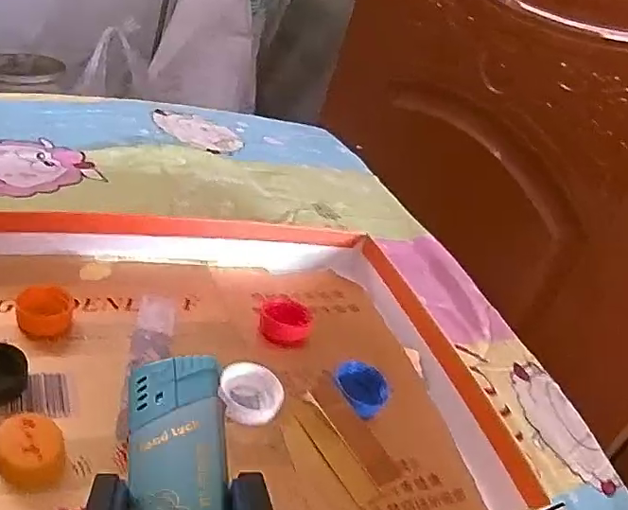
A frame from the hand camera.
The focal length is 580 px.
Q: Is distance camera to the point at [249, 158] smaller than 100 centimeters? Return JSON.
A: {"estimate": true}
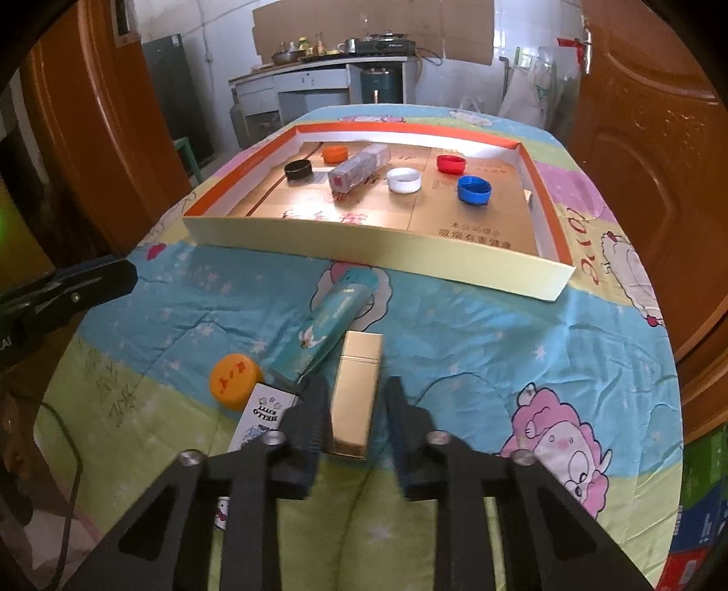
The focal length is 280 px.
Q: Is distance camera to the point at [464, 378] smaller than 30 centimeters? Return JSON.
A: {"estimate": true}
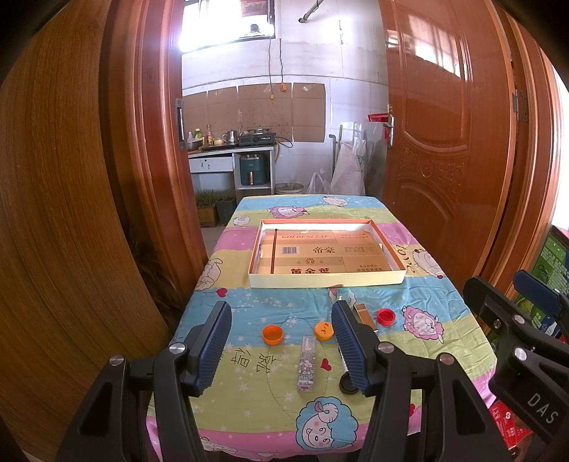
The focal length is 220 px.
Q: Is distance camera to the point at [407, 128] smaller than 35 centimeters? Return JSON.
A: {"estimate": false}
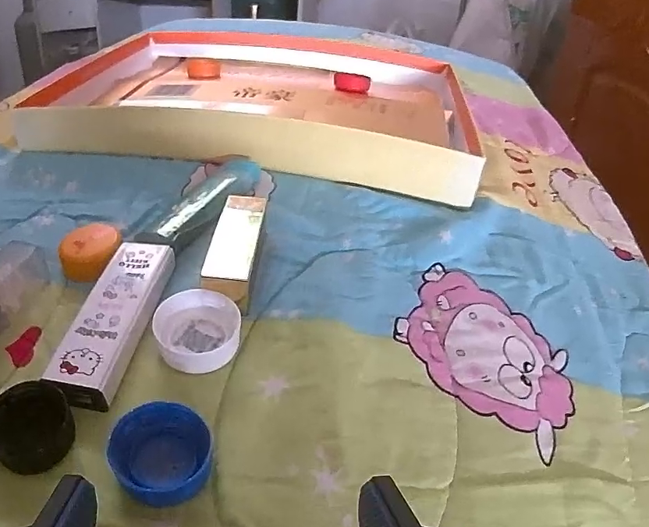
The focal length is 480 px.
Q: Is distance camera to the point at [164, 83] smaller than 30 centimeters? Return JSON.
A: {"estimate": false}
